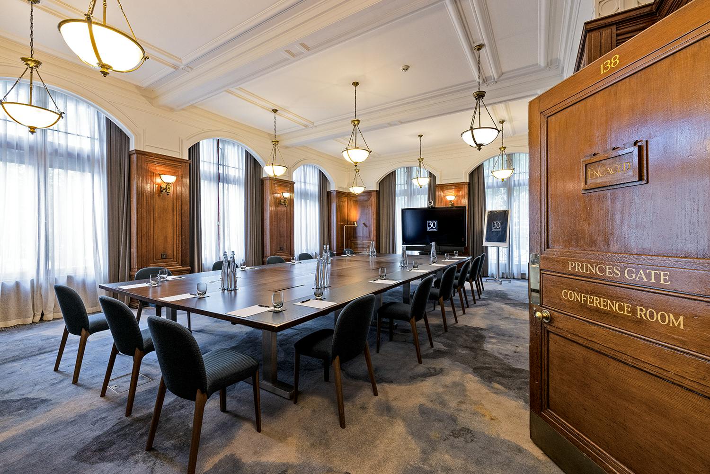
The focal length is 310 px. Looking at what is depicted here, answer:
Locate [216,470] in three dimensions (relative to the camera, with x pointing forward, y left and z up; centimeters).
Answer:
(161, 72, -122)

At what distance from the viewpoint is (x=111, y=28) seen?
2064mm

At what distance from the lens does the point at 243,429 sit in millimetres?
1958

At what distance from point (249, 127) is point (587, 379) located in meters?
7.03

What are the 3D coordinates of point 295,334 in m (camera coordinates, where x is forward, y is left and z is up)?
(3.85, 0.74, -1.21)

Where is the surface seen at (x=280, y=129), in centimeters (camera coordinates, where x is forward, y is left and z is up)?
(698, 168, 243)

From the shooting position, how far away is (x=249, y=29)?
11.7ft

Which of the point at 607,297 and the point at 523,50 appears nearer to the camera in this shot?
the point at 607,297

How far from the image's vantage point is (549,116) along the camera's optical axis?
1.71 metres

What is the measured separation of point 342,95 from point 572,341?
16.2 feet

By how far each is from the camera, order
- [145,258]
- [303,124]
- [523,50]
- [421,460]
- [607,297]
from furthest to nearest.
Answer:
1. [303,124]
2. [145,258]
3. [523,50]
4. [421,460]
5. [607,297]

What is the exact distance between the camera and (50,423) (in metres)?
2.04

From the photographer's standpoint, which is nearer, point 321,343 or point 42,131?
point 321,343

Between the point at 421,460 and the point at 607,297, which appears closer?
the point at 607,297

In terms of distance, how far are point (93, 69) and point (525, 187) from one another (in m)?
9.10

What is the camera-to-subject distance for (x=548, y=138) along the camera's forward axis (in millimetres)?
1713

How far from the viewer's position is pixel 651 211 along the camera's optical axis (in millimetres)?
1222

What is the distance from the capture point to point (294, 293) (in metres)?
2.61

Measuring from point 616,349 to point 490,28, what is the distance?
364cm

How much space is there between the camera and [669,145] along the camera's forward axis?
115cm

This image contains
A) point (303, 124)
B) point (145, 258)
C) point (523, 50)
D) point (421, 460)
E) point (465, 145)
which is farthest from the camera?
point (465, 145)

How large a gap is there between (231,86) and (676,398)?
526 centimetres

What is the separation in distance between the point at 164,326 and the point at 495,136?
4.37 m
